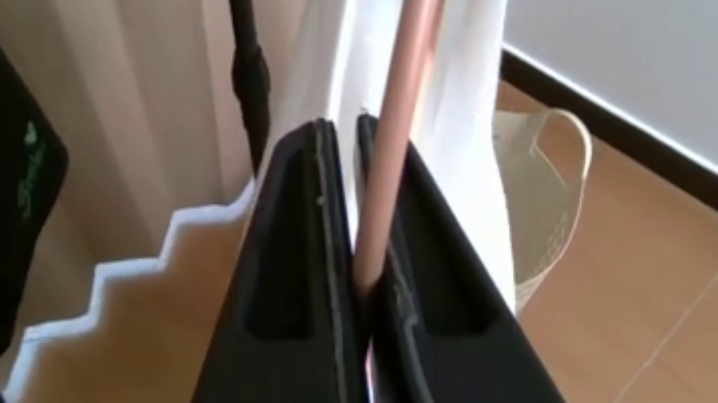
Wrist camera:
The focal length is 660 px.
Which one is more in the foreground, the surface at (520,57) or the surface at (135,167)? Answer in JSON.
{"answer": "surface at (135,167)"}
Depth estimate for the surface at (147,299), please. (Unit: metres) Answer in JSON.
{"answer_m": 1.4}
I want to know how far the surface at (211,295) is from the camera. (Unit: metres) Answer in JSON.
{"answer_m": 1.4}
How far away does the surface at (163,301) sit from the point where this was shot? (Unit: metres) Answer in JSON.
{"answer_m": 1.4}
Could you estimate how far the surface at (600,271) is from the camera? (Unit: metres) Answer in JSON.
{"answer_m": 1.4}
